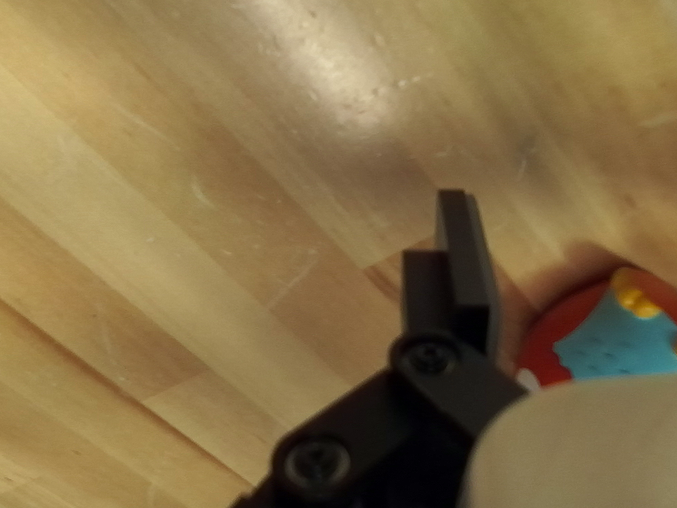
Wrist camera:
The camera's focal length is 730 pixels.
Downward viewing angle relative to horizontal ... 49°
